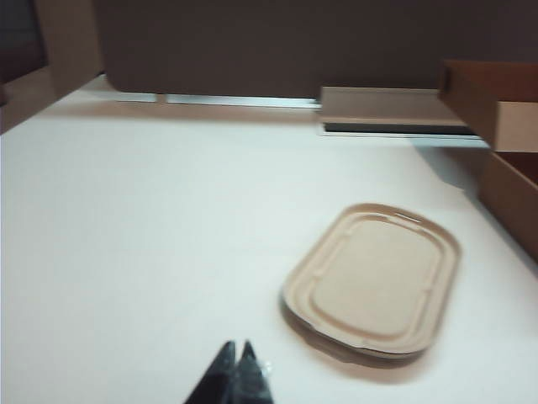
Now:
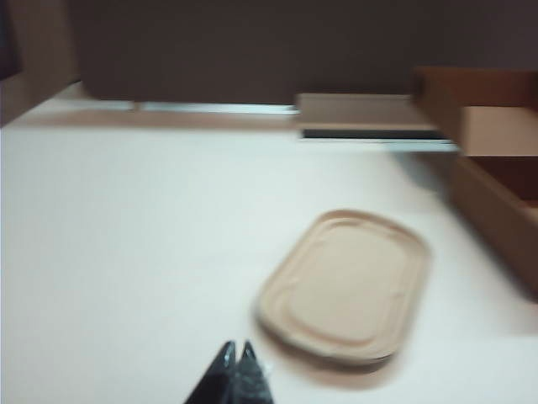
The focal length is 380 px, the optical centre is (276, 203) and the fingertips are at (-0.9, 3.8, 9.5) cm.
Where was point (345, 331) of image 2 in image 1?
[375, 324]
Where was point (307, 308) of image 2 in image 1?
[334, 301]
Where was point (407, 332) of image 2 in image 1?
[439, 328]
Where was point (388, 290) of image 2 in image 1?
[419, 285]
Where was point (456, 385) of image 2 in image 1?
[491, 384]
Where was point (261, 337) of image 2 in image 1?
[286, 329]
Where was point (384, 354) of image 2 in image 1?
[416, 349]
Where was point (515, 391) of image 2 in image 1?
out of view
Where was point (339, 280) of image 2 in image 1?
[366, 274]
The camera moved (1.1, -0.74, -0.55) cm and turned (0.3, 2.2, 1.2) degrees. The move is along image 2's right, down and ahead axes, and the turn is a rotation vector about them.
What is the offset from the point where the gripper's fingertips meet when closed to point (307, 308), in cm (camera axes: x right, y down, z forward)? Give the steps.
Match in image 1: (334, 301)
Lens distortion: small
Without the rotation = (334, 301) rotated by (-0.3, -2.2, -1.2) degrees = (321, 302)
Parallax in x = 321 − 307 = 14 px
Pixels from centre = 321 − 276 = 45 px
Depth = (focal length × move right − pixels from centre × move ahead) / parallax = (380 × 1.1 − 45 × (-0.55)) / 14 = (418 − (-24.75)) / 14 = 442.75 / 14 = 31.6 cm
Right of the camera = (x − centre x) × depth / focal length = (307 − 276) × 31.6 / 380 = 2.6 cm
Down from the camera = (y − centre y) × depth / focal length = (308 − 203) × 31.6 / 380 = 8.7 cm
From the fingertips = (right, down, depth) − fingertips = (2.6, 8.7, 31.6) − (-0.9, 3.8, 9.5) = (3.5, 4.9, 22.1) cm
Is that point where the fingertips would close? no
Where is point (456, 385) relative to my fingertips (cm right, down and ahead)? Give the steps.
Match in image 1: (491, 384)
Lens distortion: small
Without the rotation = (491, 384) rotated by (-0.3, -2.2, -1.2) degrees = (476, 378)
Parallax in x = 476 − 456 = 20 px
Pixels from centre = 476 − 276 = 200 px
Depth = (focal length × move right − pixels from centre × move ahead) / parallax = (380 × 1.1 − 200 × (-0.55)) / 20 = (418 − (-110)) / 20 = 528 / 20 = 26.4 cm
Right of the camera ≈ 12.4 cm
Down from the camera ≈ 12.5 cm
From the fingertips = (right, down, depth) − fingertips = (12.4, 12.5, 26.4) − (-0.9, 3.8, 9.5) = (13.3, 8.7, 16.9) cm
Is that point where the fingertips would close? no
